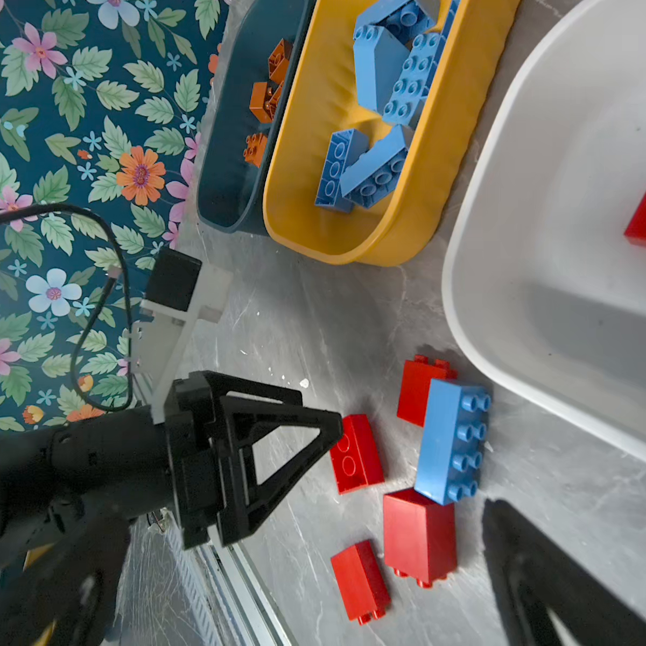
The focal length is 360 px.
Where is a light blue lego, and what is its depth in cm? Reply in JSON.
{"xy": [457, 405], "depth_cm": 20.6}
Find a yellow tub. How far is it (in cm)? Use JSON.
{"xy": [382, 234], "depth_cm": 22.1}
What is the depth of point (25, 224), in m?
0.678
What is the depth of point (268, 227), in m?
0.322
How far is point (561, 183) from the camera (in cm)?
19.7
